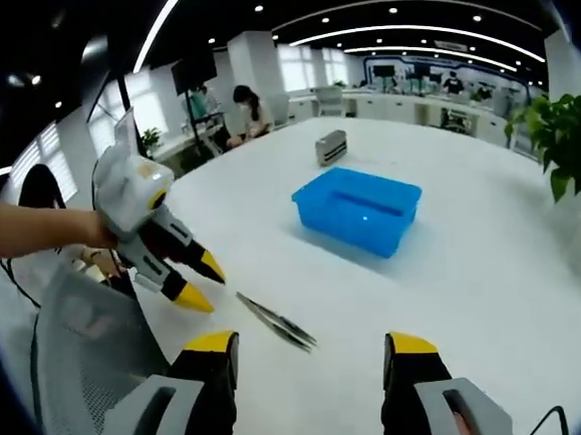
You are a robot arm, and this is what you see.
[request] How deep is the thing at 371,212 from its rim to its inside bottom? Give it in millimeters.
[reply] About 48 millimeters
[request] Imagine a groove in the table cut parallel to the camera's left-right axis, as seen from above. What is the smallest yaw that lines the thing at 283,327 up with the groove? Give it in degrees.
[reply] About 43 degrees
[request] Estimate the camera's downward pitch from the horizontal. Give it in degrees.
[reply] About 34 degrees
